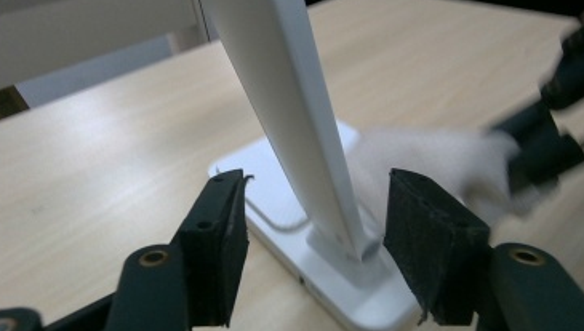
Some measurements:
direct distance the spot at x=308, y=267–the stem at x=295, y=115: 110 millimetres
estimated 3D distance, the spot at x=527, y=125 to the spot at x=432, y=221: 113 millimetres
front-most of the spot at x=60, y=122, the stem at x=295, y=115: the stem at x=295, y=115
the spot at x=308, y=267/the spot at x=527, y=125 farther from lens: the spot at x=308, y=267
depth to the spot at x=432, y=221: 73 millimetres
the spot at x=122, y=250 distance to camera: 233 millimetres
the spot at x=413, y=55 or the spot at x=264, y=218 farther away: the spot at x=413, y=55
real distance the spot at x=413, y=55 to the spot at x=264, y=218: 307 millimetres
